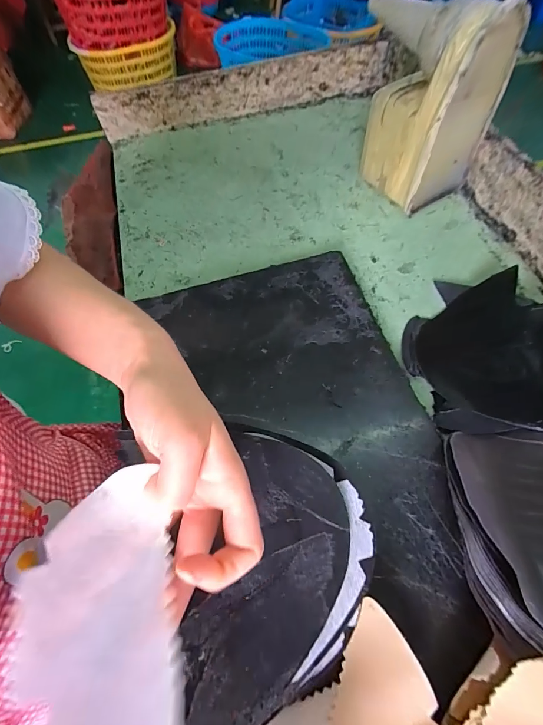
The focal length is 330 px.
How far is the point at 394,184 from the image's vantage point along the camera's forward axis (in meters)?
0.493

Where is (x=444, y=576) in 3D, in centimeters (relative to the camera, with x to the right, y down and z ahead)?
(13.9, 17.2, 26.9)

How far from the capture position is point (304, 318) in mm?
390

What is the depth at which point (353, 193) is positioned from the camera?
1.756 ft

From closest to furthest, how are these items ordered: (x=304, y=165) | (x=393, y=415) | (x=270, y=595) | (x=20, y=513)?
(x=20, y=513), (x=270, y=595), (x=393, y=415), (x=304, y=165)

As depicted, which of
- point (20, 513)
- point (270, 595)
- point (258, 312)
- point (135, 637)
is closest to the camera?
point (135, 637)

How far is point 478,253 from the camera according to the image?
46.5 cm

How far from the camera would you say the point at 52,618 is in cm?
14.5

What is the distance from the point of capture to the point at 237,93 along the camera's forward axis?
63.2 cm

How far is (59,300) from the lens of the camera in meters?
0.228

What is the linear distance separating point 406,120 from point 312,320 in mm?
286

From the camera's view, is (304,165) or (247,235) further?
(304,165)

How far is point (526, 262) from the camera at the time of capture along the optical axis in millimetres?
458

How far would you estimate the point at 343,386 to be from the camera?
1.146ft

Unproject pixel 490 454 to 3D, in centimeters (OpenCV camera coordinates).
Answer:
(21.0, 8.8, 32.5)

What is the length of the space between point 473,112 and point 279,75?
385mm

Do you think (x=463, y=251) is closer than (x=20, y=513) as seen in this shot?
No

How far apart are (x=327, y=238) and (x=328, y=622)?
0.446 m

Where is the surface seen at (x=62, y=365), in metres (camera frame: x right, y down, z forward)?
(-0.769, 0.013, 1.203)

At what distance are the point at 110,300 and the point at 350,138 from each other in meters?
0.579

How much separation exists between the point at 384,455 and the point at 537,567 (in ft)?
0.440

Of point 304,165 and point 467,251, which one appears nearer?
point 467,251

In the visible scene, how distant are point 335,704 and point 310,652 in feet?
0.220
